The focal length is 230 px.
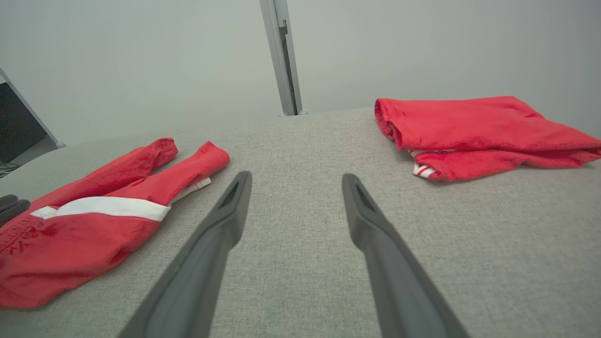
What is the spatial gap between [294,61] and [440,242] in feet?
1.944

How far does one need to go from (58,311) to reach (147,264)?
0.271 ft

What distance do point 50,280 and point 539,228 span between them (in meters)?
0.422

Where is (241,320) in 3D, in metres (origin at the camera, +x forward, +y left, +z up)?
(0.161, 0.041, -0.111)

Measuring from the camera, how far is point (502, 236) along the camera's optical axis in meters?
0.178

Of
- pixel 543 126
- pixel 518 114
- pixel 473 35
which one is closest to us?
pixel 543 126

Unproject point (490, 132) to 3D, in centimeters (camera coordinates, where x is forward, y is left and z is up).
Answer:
(24.6, -21.2, 3.7)

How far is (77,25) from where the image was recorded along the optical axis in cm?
62.7

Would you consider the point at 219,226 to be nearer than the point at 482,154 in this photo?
Yes

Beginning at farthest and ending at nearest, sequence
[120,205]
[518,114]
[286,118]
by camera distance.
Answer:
[286,118], [518,114], [120,205]

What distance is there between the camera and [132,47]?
653 mm

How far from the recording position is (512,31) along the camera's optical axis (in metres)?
0.530

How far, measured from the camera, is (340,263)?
0.181m

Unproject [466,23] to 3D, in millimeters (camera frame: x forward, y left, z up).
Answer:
(537, -410, 348)

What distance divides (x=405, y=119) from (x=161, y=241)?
31.5 cm

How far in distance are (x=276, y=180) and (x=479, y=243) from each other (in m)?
0.199

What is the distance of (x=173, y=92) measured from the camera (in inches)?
28.59

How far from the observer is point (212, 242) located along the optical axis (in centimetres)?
7.0

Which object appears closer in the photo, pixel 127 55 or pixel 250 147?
pixel 250 147

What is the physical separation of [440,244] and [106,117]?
105.2 centimetres

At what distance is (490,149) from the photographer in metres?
0.244

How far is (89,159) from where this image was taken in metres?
0.416

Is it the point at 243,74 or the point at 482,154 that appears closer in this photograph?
the point at 482,154
